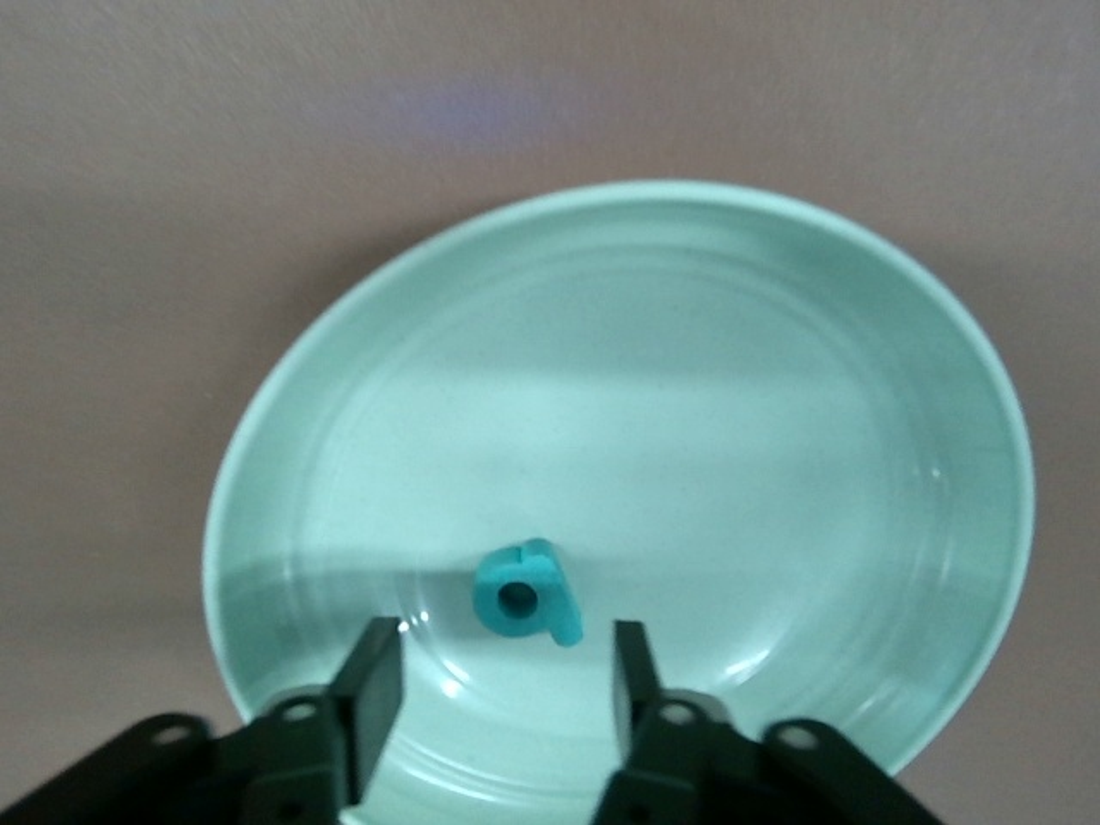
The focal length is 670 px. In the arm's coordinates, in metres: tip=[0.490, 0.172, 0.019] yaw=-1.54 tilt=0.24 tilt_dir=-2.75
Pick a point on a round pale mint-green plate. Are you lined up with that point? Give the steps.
Round pale mint-green plate: at (700, 385)
Going straight down, the gripper lands at: (509, 628)
Offset right in the picture ~ 0.050 m
Offset up in the picture ~ 0.062 m
Picture right, in the arm's axes = (cos(yaw), sin(yaw)) = (cos(-1.54), sin(-1.54)) = (0.031, -1.000)
Picture up, in the arm's axes = (-sin(yaw), cos(yaw)) = (1.000, 0.031)
Move = offset right * picture right + offset up * picture up = 0.050 * (0.031, -1.000) + 0.062 * (1.000, 0.031) = (0.064, -0.048) m
Target = tip + move = (0.490, 0.172) + (0.064, -0.048) = (0.554, 0.124) m
Length of the move = sqrt(0.064**2 + (-0.048)**2) = 0.080 m
Lined up (within 0.02 m)? 0.080 >= 0.02, so no
